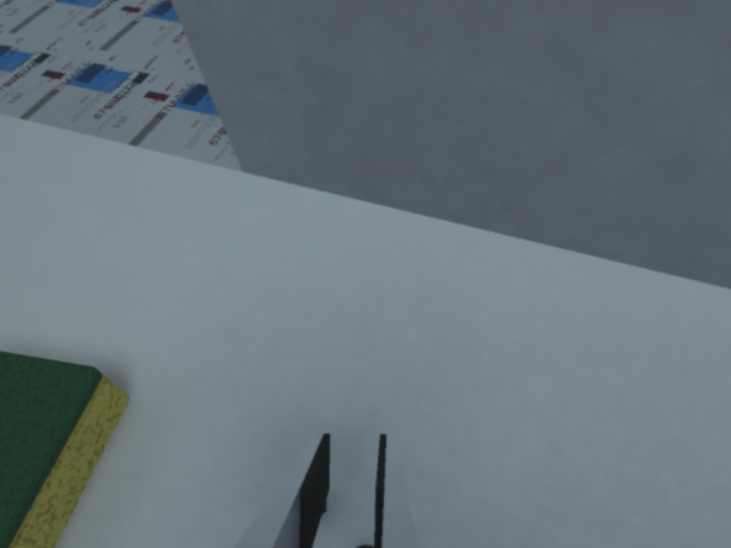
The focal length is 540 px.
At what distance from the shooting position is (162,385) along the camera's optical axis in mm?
249

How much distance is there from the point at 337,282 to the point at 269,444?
83 millimetres

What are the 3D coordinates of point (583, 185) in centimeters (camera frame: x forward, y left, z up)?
(68.5, -28.5, 11.5)

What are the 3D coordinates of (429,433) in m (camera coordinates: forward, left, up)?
(0.220, -0.026, -0.065)

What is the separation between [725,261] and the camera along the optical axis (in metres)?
0.687

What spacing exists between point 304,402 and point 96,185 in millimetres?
195

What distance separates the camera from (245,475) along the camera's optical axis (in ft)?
0.723

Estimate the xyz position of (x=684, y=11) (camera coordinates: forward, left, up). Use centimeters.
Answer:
(47.5, -29.5, 24.2)

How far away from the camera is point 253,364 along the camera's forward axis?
0.249 meters

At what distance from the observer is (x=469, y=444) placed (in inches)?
8.48

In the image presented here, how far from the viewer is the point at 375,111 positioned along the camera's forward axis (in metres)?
0.730

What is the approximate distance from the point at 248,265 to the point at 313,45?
493mm

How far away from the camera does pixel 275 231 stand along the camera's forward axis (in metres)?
0.293

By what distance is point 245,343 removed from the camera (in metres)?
0.256

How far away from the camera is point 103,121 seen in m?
1.395
